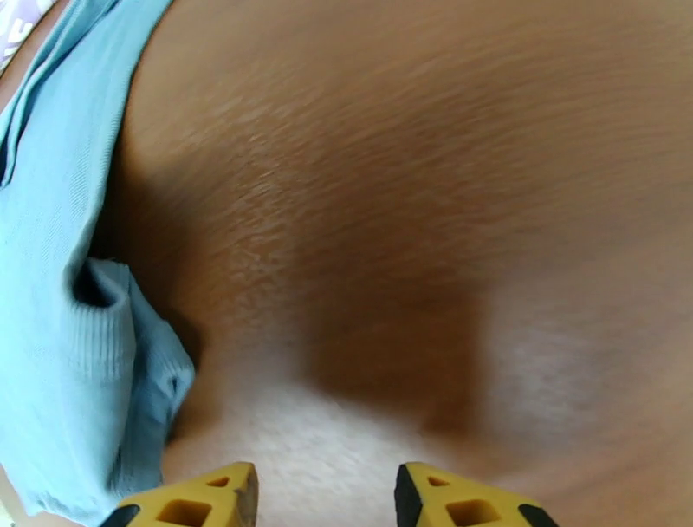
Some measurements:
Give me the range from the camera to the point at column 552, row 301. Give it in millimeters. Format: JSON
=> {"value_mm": 89}
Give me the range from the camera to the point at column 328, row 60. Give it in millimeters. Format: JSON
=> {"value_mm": 95}
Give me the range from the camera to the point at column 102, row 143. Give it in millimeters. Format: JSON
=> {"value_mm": 119}
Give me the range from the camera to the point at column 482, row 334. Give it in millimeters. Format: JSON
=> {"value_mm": 96}
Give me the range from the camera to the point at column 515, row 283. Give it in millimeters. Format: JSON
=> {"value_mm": 91}
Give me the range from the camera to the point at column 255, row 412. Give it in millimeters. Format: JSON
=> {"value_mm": 119}
